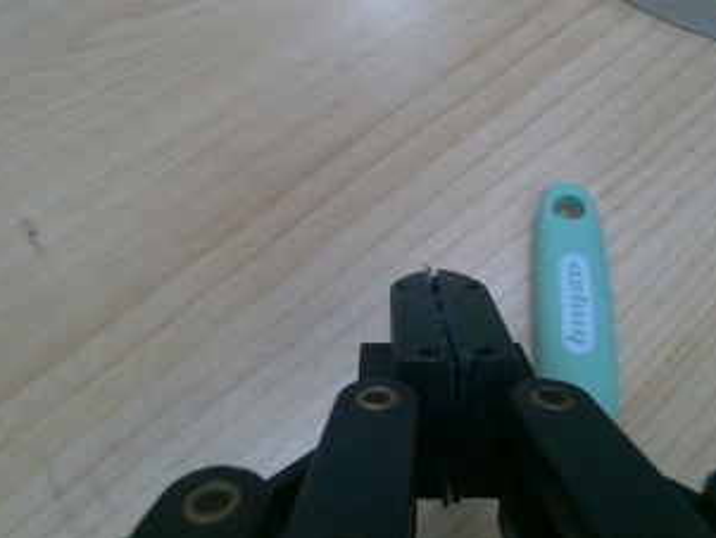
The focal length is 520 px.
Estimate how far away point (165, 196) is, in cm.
15.4
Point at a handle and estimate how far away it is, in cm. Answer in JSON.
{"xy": [576, 310], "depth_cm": 12.0}
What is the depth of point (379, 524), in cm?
5.2
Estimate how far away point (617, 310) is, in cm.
12.7
